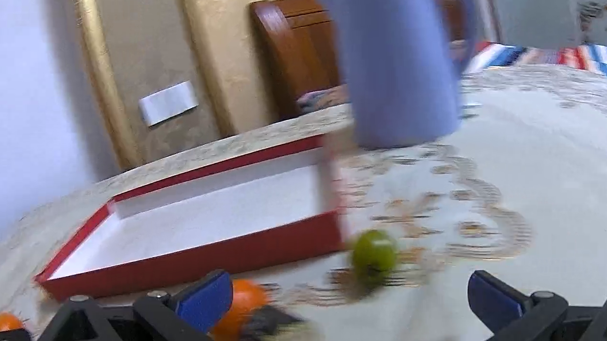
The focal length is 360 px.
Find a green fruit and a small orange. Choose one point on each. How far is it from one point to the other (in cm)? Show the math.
Green fruit: at (374, 253), depth ≈ 21.5 cm
Small orange: at (249, 296), depth ≈ 19.1 cm
Difference in the image plane ≈ 7.5 cm
Depth difference = 21.5 − 19.1 = 2.4 cm
Total distance = √(difference in the image plane² + depth difference²) = √(7.5² + 2.4²) = 7.9 cm
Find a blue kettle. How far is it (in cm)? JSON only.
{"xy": [398, 69], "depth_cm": 41.0}
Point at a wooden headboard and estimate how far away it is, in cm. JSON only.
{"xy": [292, 30], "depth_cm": 130.8}
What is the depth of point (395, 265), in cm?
21.8
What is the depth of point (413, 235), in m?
0.263
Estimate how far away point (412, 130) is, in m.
0.431
